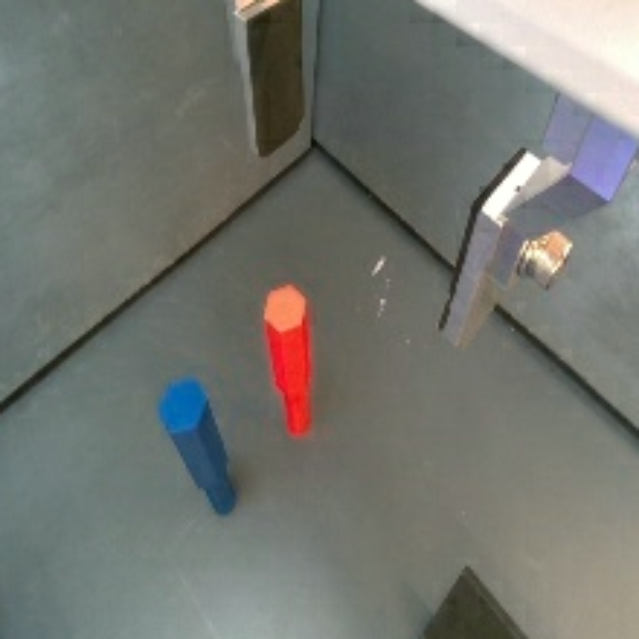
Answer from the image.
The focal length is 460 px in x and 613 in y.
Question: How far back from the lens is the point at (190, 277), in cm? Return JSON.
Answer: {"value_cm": 37.5}

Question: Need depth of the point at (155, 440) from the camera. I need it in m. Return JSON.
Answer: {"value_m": 0.313}

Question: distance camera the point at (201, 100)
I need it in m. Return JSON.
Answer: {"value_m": 0.377}

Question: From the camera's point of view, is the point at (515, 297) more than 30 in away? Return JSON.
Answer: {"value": false}

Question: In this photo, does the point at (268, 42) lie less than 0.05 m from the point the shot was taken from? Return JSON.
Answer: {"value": false}

